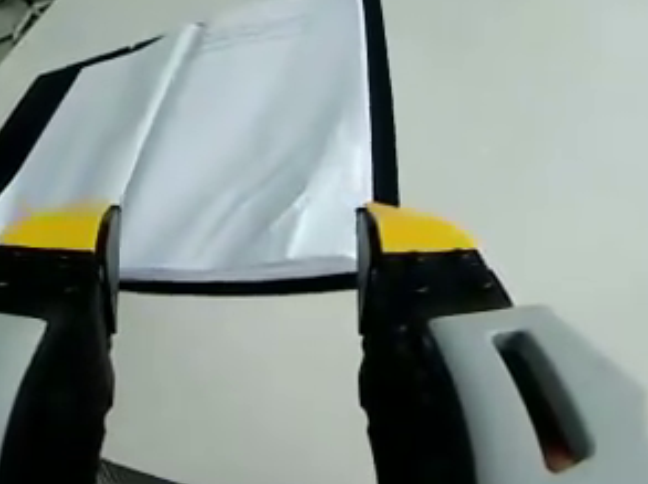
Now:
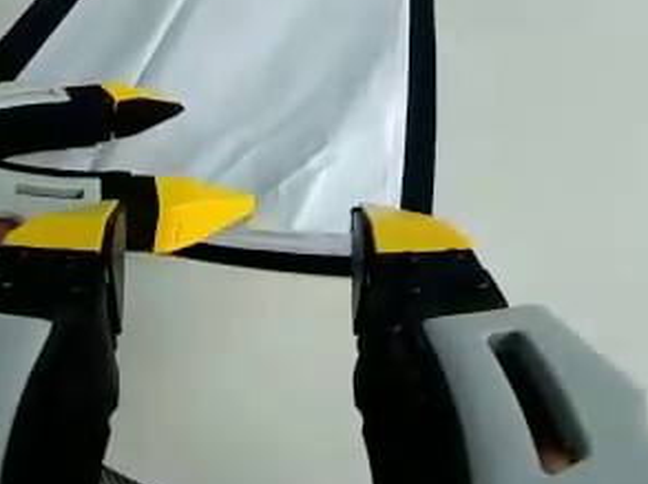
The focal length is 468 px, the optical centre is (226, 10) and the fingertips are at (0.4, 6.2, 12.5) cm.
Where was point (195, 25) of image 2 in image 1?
[184, 100]
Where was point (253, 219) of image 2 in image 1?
[251, 256]
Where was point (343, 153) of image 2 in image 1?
[321, 193]
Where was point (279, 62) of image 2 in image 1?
[261, 125]
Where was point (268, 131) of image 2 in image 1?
[258, 184]
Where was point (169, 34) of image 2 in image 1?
[162, 110]
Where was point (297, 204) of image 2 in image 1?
[288, 238]
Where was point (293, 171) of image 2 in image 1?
[281, 212]
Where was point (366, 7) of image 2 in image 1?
[331, 68]
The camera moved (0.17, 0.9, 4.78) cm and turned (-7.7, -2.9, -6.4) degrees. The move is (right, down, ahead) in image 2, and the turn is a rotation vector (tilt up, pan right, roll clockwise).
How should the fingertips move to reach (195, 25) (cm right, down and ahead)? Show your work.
Match in image 1: (184, 100)
Lens distortion: small
Without the rotation = (184, 100) rotated by (7.7, 2.9, 6.4) degrees = (202, 32)
Parallax in x = 202 - 195 = 7 px, too small to triangulate
Estimated depth ≈ 36.2 cm
Right of the camera = (x - centre x) * depth / focal length = (195 - 226) * 36.2 / 468 = -2.4 cm
Down from the camera = (y - centre y) * depth / focal length = (25 - 10) * 36.2 / 468 = 1.2 cm
Offset = (right, down, depth) - fingertips = (-2.4, 1.2, 36.2) - (0.4, 6.2, 12.5) = (-2.8, -5.0, 23.7) cm
Is that point where the fingertips would close? no
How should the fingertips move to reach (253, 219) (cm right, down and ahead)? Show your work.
Match in image 1: (251, 256)
Lens distortion: too large to triangulate
Estimated depth ≈ 20.1 cm
Right of the camera ≈ 1.2 cm
Down from the camera ≈ 9.7 cm
Offset = (right, down, depth) - fingertips = (1.2, 9.7, 20.1) - (0.4, 6.2, 12.5) = (0.8, 3.5, 7.6) cm
Is that point where the fingertips would close? no
